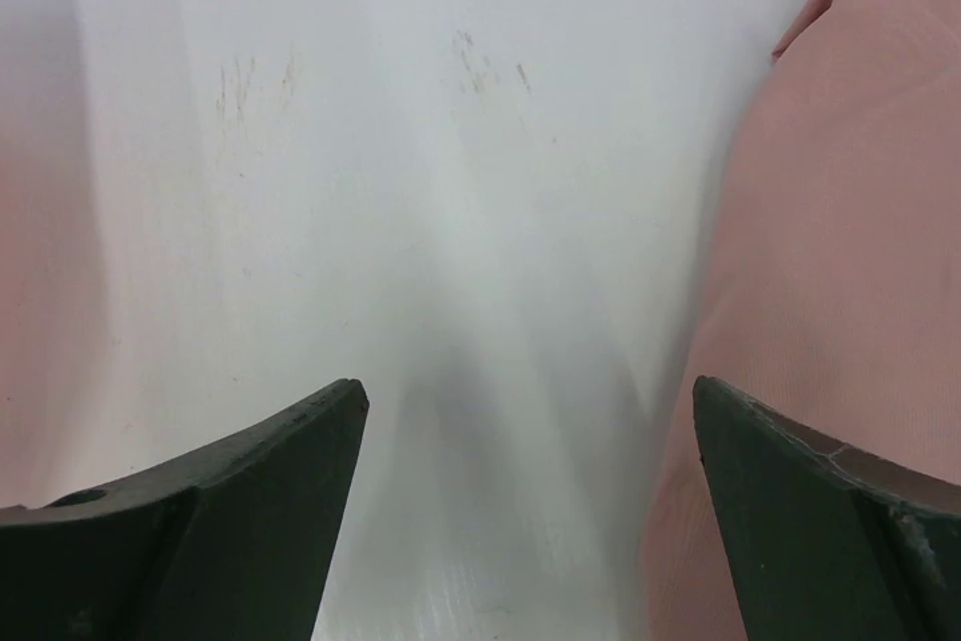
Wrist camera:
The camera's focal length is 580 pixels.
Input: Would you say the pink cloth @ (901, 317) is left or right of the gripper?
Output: Right
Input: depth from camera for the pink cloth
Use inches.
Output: 6.5 inches
